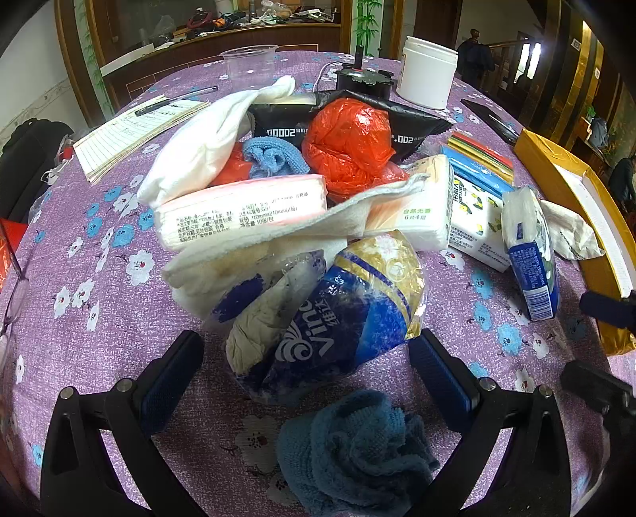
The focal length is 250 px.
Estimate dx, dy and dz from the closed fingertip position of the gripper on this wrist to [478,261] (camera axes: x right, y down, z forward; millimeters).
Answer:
(114, -35, 2)

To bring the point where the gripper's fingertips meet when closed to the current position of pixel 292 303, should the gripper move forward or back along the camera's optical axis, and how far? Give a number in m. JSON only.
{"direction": "back", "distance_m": 0.044}

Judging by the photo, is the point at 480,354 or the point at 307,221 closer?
the point at 307,221

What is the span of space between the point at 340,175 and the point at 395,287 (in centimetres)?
6.3

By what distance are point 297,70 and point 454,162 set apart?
1.163 feet

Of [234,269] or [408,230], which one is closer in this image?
[234,269]

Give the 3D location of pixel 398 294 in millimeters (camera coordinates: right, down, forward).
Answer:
(36, 13, 89)

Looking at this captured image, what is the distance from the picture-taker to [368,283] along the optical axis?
87 mm

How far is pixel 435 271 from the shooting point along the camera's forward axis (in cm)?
12.8

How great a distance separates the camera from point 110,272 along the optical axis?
4.98 inches

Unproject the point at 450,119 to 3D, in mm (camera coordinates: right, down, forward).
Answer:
(209, -204, 263)

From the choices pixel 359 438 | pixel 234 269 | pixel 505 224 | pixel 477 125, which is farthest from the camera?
pixel 477 125

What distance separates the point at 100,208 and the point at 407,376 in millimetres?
264

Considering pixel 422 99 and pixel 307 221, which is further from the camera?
pixel 422 99

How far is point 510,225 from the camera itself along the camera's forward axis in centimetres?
10.0

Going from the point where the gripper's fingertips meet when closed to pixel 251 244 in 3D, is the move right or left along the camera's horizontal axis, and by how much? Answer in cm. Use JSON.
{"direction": "left", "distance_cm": 1.8}

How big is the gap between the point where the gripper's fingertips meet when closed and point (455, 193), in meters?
0.123

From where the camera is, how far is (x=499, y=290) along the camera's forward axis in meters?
0.120

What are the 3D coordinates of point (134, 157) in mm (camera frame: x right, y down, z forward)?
(-190, -115, 206)

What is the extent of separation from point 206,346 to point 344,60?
594mm

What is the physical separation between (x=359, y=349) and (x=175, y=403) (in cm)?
7.3

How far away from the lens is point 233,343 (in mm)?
80

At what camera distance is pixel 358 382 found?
97 millimetres

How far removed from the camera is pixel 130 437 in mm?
39

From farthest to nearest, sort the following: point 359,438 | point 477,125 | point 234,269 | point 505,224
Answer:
point 477,125
point 505,224
point 234,269
point 359,438

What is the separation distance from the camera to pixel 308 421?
72 millimetres

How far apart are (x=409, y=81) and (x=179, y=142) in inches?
13.37
